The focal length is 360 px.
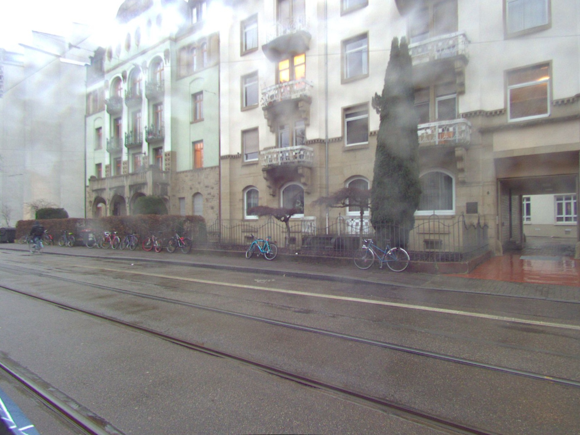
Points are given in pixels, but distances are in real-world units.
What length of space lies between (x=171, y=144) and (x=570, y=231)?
34299 millimetres

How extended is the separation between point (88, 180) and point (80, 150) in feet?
25.2

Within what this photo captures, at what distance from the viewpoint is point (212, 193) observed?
2488cm

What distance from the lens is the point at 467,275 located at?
10223mm

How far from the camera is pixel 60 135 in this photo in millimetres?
46519

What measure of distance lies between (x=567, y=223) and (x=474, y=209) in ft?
78.1

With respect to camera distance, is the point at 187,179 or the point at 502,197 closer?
the point at 502,197

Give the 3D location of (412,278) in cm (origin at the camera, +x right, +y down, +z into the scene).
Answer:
(338, 165, 1003)

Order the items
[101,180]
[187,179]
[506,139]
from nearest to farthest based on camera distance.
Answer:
[506,139], [187,179], [101,180]

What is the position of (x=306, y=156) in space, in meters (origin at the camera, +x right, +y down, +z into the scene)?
(0.90, -3.21, 19.70)

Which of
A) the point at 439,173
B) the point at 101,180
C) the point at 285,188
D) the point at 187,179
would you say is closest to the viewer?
the point at 439,173

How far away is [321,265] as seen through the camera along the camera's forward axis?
12.4 m

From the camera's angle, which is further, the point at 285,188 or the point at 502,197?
the point at 285,188

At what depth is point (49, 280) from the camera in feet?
33.0

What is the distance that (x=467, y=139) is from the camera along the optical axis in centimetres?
1482

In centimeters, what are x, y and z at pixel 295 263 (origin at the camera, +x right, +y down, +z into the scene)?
(21, 162, 1310)

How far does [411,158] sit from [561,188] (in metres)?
14.5

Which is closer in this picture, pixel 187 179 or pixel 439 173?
pixel 439 173

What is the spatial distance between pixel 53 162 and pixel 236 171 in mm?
35265

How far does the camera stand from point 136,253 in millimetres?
18551

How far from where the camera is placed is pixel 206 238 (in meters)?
21.0

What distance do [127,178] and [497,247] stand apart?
2500cm

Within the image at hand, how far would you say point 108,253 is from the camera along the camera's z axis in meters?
18.8
